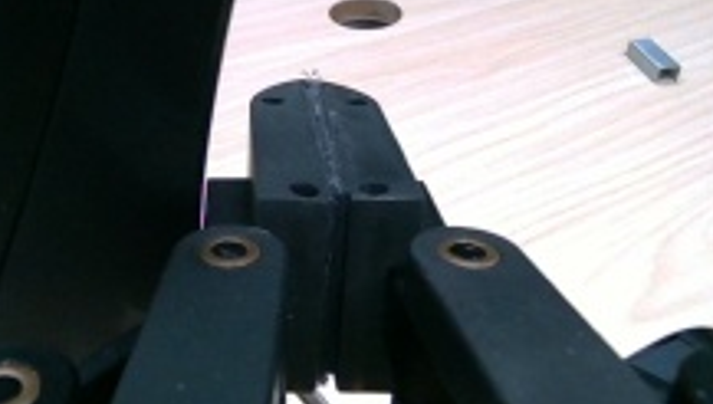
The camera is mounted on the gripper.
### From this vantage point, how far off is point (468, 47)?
Roughly 0.454 m

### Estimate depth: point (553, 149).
Roughly 0.378 m

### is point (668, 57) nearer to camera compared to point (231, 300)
No

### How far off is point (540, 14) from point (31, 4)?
Roughly 0.463 m

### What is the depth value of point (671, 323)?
Roughly 0.296 m

